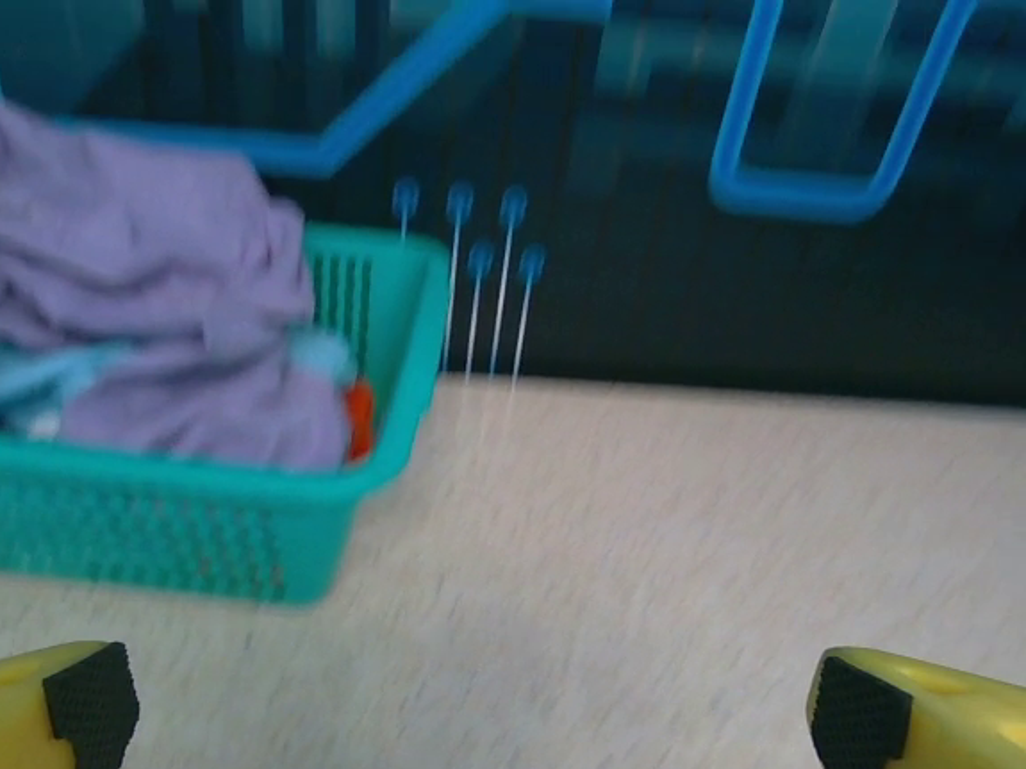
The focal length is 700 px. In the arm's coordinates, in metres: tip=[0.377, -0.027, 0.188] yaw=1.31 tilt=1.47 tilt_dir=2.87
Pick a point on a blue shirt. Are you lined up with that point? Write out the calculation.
Blue shirt: at (9, 384)
Spot straight below the gripper: below the picture
Error right in the picture ~ -0.207 m
Error up in the picture ~ 0.219 m
Picture right, in the arm's axes = (cos(yaw), sin(yaw)) = (cos(1.31), sin(1.31)) = (0.258, 0.966)
Picture up, in the arm's axes = (-sin(yaw), cos(yaw)) = (-0.966, 0.258)
Move = error right * picture right + error up * picture up = -0.207 * (0.258, 0.966) + 0.219 * (-0.966, 0.258) = (-0.265, -0.143) m
Target = tip + move = (0.377, -0.027) + (-0.265, -0.143) = (0.112, -0.170) m
Distance to move = sqrt((-0.265)**2 + (-0.143)**2) = 0.301 m
Lined up (within 0.02 m)? 0.301 >= 0.02, so no
